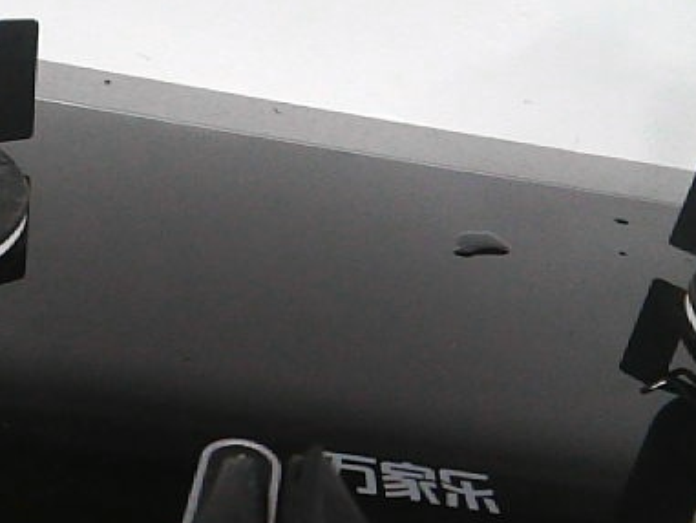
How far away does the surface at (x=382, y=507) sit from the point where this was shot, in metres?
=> 0.223 metres
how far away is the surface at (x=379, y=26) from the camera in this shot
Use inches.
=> 21.2 inches
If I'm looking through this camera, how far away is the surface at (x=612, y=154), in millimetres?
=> 587 millimetres
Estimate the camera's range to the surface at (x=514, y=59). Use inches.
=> 21.8 inches
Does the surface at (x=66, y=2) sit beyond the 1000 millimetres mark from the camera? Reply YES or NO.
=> NO
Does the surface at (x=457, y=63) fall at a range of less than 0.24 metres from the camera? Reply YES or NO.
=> NO
